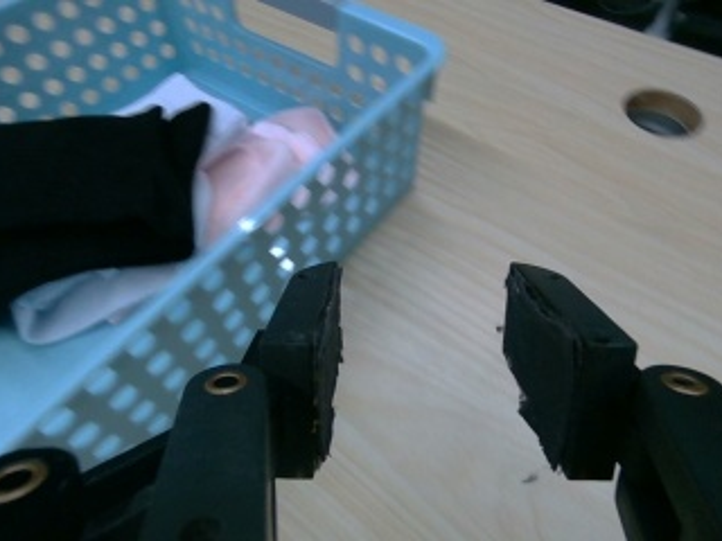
(1) Next, the distance between the spot at pixel (630,138) and the spot at pixel (639,424). Measure in inches.
Solution: 11.2 in
(2) Estimate how far from the lens the spot at pixel (630,138) is. Measure in inches.
Solution: 11.7 in
(3) is the spot at pixel (244,442) more distant from the lens than the spot at pixel (506,185)
Solution: No
